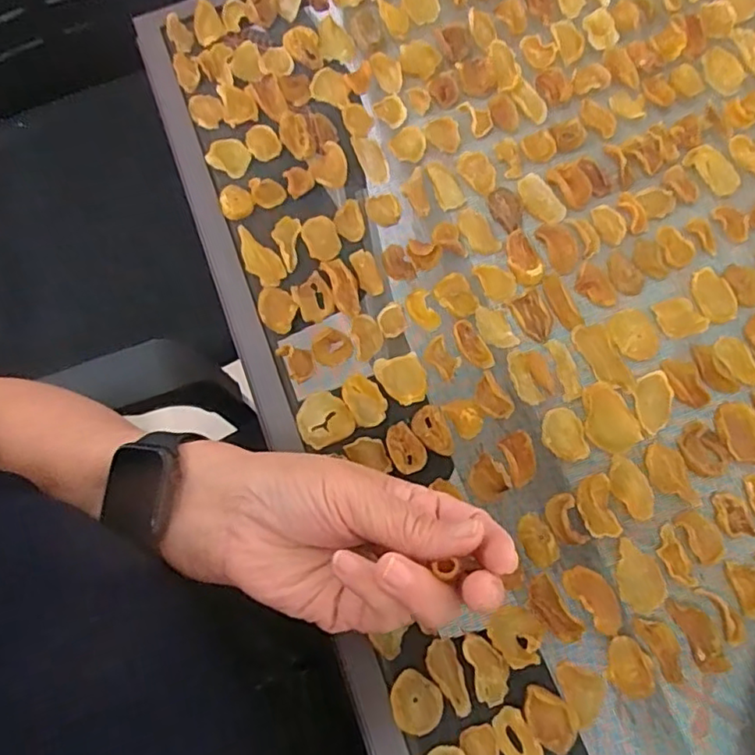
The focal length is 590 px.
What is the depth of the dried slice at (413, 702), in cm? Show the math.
Edge pixels: (414, 669), (414, 736)
Real size: about 3.2 cm
Size in the image = 736 - 669 = 67 px
Distance = focal length * real size / size in the image = 590 * 3.2 / 67 = 28.2 cm
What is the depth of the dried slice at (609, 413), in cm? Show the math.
Edge pixels: (611, 386), (611, 452)
Real size: about 3.7 cm
Size in the image = 452 - 386 = 66 px
Distance = focal length * real size / size in the image = 590 * 3.7 / 66 = 33.1 cm
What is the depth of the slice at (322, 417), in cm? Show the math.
Edge pixels: (298, 429), (348, 408)
Real size: about 3.1 cm
Size in the image = sqrt((348 - 298)^2 + (429 - 408)^2) = 54 px
Distance = focal length * real size / size in the image = 590 * 3.1 / 54 = 33.9 cm
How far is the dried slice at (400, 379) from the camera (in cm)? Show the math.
Edge pixels: (396, 356), (406, 406)
Real size: about 2.9 cm
Size in the image = sqrt((406 - 396)^2 + (406 - 356)^2) = 51 px
Distance = focal length * real size / size in the image = 590 * 2.9 / 51 = 33.5 cm
